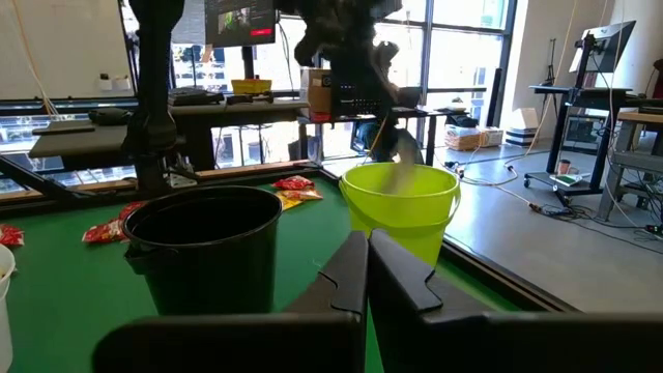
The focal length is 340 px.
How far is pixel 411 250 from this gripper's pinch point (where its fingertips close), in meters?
0.30

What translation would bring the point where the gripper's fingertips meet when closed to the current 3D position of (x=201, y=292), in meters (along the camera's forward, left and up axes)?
(0.182, 0.128, -0.074)

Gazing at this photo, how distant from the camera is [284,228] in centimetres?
54.3

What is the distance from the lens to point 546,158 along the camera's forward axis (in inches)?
168.00

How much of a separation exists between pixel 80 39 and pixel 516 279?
3.19m

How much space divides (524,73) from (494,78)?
36.2 centimetres

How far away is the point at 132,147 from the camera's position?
0.63 metres

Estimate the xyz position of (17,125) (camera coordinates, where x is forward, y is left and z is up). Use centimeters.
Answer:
(245.6, 235.7, 44.5)

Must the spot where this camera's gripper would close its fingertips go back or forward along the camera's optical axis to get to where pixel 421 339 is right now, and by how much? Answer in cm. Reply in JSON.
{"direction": "back", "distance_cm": 5.2}

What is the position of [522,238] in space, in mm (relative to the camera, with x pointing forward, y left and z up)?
(2325, -1296, -366)

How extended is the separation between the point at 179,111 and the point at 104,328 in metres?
0.78

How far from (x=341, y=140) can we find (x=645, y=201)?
8.993 ft

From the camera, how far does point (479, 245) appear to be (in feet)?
7.37

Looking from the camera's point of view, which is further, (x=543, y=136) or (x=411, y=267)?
(x=543, y=136)

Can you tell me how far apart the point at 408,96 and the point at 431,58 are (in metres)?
1.67

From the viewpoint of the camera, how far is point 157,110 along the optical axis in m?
0.61

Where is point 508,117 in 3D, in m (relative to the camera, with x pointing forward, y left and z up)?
(4.585, -2.354, 0.942)

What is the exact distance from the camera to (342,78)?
39.5 cm

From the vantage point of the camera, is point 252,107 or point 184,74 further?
point 184,74

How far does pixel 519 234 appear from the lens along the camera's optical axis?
7.855 ft

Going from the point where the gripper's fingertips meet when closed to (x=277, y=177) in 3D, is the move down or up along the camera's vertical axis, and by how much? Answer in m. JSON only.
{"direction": "up", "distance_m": 0.039}

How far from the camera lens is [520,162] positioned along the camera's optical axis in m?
4.14

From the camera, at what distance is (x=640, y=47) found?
3690 millimetres

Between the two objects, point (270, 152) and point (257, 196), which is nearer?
point (257, 196)

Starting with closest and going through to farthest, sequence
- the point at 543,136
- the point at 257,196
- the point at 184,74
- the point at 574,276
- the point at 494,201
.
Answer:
1. the point at 257,196
2. the point at 574,276
3. the point at 184,74
4. the point at 494,201
5. the point at 543,136

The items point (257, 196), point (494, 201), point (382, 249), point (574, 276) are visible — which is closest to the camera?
point (382, 249)

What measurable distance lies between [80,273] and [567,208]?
10.927ft
